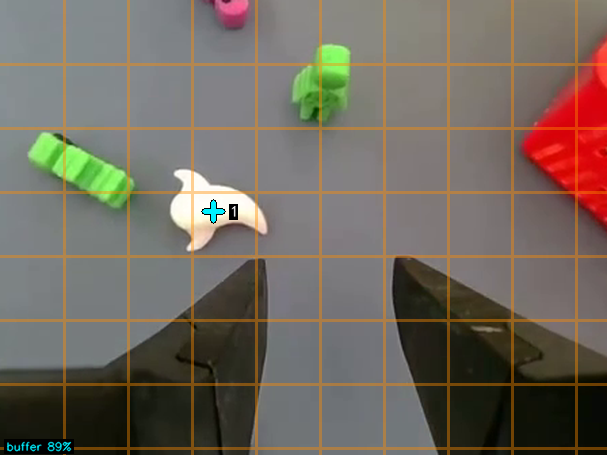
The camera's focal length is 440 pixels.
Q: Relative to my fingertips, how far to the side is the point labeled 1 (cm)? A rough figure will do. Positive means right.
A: -3
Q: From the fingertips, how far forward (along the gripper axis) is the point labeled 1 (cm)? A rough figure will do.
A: 4
